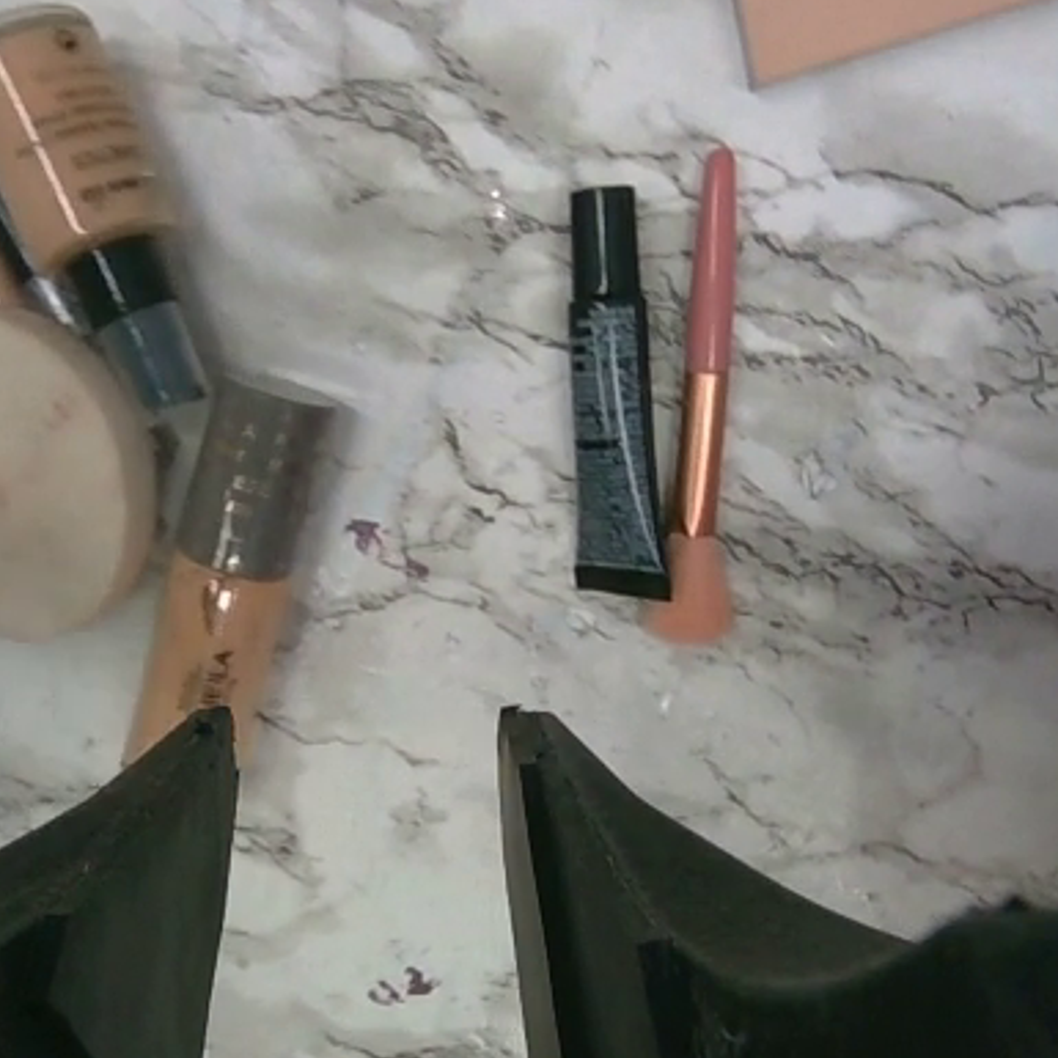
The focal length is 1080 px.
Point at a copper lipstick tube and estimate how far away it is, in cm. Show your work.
Location: (229, 575)
Opposite edges: (168, 564), (289, 592)
Size in the image = √((289 − 168)² + (592 − 564)²) = 124 px
Actual size ≈ 3.1 cm
Distance = focal length × actual size / size in the image = 1080 × 3.1 / 124 = 27.0 cm
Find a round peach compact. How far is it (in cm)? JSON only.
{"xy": [6, 468], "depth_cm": 27.6}
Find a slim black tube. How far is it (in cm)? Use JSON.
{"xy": [616, 391], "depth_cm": 25.2}
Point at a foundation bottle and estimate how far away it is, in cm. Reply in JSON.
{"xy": [72, 163], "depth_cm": 24.4}
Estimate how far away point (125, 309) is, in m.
0.257
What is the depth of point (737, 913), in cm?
7.8
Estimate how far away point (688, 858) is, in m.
0.092
